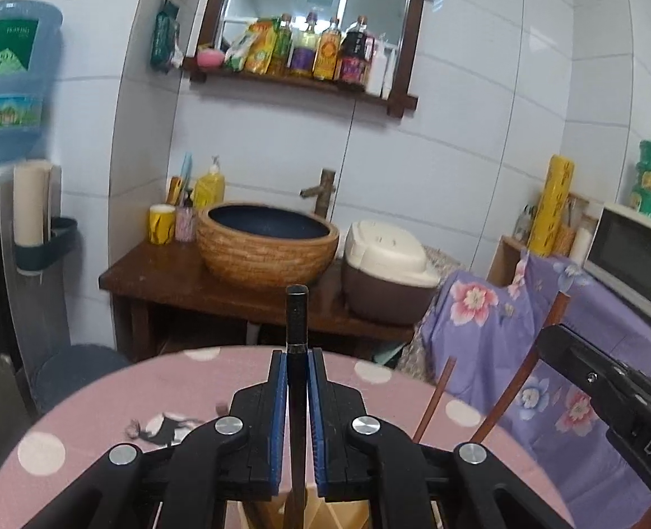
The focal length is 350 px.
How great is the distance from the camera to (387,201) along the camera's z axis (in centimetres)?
117.8

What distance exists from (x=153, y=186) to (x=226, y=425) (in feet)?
3.493

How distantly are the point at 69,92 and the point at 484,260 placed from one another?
1.502m

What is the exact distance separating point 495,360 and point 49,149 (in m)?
1.276

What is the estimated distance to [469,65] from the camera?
101.1 centimetres

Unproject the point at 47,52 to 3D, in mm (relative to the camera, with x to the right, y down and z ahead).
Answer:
(-614, -493, 469)

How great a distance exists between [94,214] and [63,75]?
0.385 m

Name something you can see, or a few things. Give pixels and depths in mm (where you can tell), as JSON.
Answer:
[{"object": "woven basin", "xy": [269, 246], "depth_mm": 748}, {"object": "microwave", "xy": [650, 260]}, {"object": "rice cooker", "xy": [386, 272], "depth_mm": 730}, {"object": "black chopstick", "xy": [297, 328], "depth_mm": 113}]

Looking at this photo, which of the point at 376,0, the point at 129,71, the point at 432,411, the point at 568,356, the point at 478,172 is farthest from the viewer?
the point at 478,172

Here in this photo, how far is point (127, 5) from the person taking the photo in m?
0.532

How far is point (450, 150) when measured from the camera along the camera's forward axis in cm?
112.5

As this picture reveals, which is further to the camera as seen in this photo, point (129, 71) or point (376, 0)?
point (376, 0)

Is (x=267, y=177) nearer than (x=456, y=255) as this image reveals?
Yes

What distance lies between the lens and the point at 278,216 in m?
1.067

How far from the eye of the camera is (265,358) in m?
0.588

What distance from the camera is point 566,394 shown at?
0.720 meters

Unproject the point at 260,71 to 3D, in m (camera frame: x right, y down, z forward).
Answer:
(-0.183, -0.582, 0.904)

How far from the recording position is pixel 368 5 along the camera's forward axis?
3.040 feet
